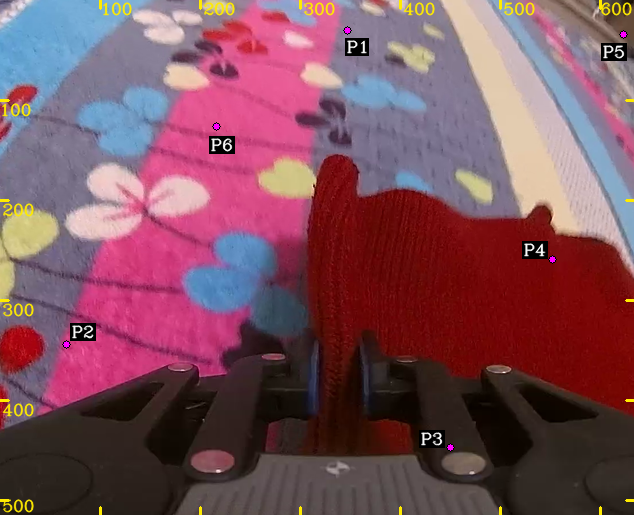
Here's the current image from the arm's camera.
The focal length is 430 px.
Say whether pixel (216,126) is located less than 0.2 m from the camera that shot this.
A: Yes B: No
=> B
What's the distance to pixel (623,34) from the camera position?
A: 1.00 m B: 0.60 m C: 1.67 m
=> C
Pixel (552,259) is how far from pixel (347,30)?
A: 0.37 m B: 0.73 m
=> A
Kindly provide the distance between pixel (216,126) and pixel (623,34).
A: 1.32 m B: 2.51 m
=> B
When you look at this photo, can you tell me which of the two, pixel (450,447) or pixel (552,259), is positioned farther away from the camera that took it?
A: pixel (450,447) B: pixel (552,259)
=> B
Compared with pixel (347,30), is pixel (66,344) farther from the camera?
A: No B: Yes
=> A
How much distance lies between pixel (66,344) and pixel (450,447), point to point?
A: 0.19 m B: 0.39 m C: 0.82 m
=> A
